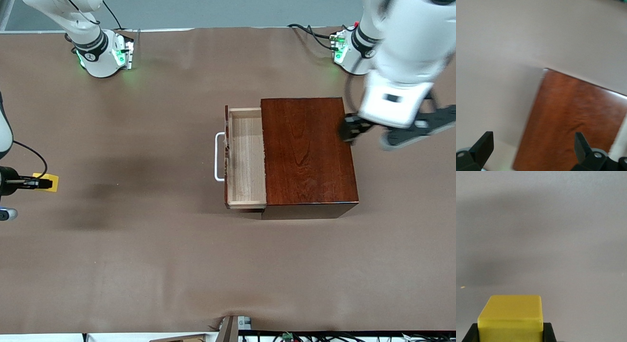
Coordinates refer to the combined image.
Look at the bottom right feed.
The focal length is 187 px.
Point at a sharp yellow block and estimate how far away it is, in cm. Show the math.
Position in the image: (511, 339)
Edges: (478, 335), (543, 335)
Apparent size = 543 - 478 = 65 px
Physical size ~ 4.8 cm
Depth = focal length * physical size / apparent size = 187 * 4.8 / 65 = 13.8 cm
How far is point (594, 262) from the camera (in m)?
0.339
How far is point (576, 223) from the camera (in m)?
0.314
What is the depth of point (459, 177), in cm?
30.1
